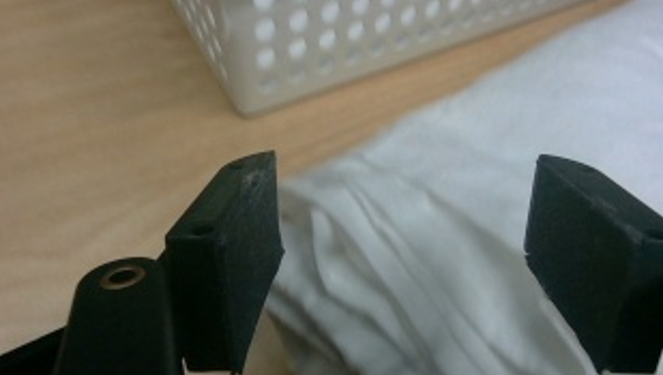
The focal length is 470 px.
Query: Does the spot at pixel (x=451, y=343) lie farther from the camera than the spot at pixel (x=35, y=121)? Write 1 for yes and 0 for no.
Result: 0
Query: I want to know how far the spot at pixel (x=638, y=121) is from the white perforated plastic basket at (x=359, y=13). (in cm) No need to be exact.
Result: about 14 centimeters
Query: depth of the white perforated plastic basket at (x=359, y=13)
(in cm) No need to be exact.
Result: about 20 centimeters
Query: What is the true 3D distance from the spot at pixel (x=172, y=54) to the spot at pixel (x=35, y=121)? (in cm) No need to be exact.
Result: about 7 centimeters
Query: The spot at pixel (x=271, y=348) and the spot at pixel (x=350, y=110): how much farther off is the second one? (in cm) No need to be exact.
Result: about 6 centimeters
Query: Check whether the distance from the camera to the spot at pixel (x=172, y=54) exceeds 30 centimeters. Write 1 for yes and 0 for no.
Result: 0
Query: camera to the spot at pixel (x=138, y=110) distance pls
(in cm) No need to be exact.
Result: about 23 centimeters
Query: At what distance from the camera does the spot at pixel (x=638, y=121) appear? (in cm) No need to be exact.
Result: about 21 centimeters
